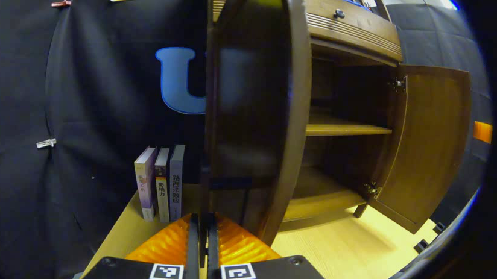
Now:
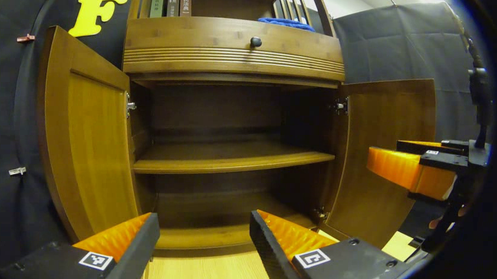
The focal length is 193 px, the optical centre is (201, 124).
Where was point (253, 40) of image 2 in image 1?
[337, 11]
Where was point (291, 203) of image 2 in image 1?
[339, 180]
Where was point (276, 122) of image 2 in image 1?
[329, 98]
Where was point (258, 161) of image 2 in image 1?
[335, 128]
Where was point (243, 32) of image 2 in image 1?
[324, 3]
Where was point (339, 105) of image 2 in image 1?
[398, 82]
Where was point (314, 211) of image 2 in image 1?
[365, 187]
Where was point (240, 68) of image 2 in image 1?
[328, 34]
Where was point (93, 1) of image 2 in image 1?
out of view
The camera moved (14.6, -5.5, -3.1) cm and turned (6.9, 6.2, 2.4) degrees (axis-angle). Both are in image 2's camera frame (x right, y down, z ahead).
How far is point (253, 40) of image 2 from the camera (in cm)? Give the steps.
Same point in image 1: (337, 11)
Lens distortion: too large to triangulate
Estimated depth ≈ 38.1 cm
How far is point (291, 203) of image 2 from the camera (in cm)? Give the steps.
Same point in image 1: (339, 180)
Lens distortion: too large to triangulate
Estimated depth ≈ 67.8 cm
